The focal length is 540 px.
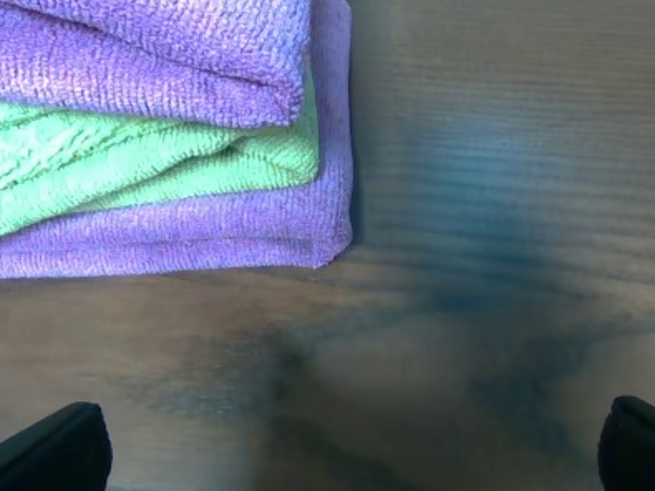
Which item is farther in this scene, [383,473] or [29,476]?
[383,473]

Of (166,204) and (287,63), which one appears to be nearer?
(287,63)

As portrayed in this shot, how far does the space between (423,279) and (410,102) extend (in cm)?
8.0

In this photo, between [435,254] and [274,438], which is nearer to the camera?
[274,438]

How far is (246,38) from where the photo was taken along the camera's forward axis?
119 mm

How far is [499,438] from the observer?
6.62 inches

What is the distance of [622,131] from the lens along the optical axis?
0.700 feet

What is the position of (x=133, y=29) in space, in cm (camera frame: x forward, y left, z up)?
(11.9, 4.3, 4.8)

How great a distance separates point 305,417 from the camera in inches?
6.91

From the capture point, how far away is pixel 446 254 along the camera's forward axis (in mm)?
195

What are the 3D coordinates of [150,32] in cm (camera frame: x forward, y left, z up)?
(11.9, 3.9, 4.7)

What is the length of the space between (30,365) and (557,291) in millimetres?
185

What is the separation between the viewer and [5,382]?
7.36 inches

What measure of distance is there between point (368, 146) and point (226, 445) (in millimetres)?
123

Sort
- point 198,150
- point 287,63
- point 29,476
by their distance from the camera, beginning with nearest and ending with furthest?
point 29,476
point 287,63
point 198,150

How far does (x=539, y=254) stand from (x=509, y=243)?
0.037 feet

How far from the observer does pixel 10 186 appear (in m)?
0.16

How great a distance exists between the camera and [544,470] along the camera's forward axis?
16.3 cm

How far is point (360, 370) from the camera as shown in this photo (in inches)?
7.10

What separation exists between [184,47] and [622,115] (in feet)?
0.60

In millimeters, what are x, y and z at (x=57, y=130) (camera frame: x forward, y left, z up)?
(149, 74, 32)

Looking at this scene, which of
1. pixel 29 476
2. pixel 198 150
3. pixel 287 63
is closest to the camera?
pixel 29 476
